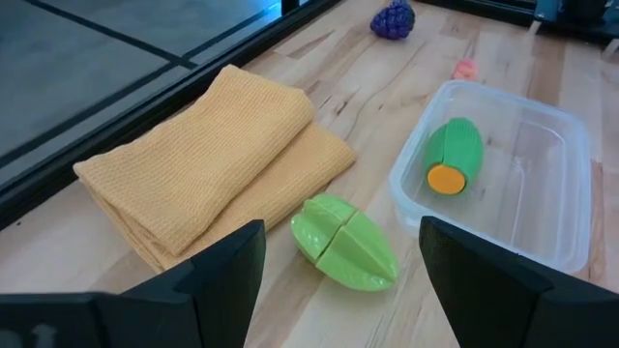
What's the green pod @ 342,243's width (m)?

0.046 m

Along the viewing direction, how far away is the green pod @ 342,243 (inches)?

7.9 in

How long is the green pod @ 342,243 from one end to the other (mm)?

76 mm

